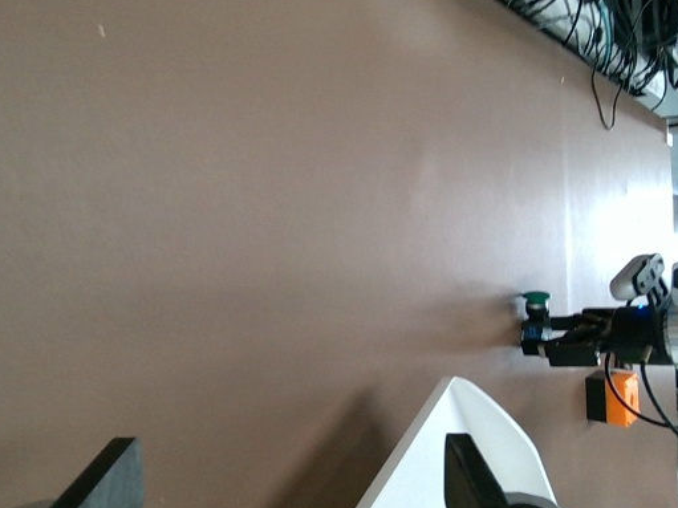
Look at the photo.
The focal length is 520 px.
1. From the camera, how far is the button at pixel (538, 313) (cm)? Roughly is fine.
It's about 72 cm away.
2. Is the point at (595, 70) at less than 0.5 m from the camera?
No.
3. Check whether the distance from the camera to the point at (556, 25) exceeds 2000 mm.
No.
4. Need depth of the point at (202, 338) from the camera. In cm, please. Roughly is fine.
About 36 cm.
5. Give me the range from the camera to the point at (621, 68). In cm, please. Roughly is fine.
It's about 102 cm away.
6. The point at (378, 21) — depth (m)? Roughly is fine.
About 0.51 m.
